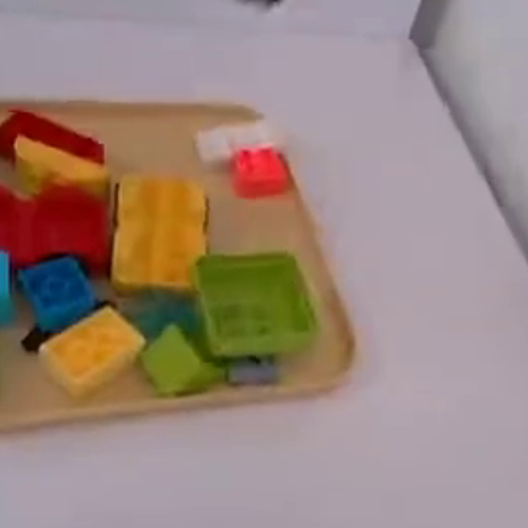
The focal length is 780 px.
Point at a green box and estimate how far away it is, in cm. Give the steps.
Position in the image: (253, 294)
Edge pixels: (201, 307), (309, 301)
Span in the image = √((309 - 201)² + (307 - 301)²) = 108 px
Actual span ≈ 6.5 cm
Distance from the camera = focal length · actual span / span in the image = 780 · 6.5 / 108 = 46.9 cm
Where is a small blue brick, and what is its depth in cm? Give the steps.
Position in the image: (60, 294)
Edge pixels: (31, 304), (86, 280)
Span in the image = √((86 - 31)² + (304 - 280)²) = 60 px
Actual span ≈ 3.4 cm
Distance from the camera = focal length · actual span / span in the image = 780 · 3.4 / 60 = 44.2 cm
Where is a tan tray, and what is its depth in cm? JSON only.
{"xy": [146, 136], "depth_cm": 57.3}
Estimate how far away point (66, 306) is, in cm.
43.3
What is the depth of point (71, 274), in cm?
45.0
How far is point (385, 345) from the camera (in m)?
0.514
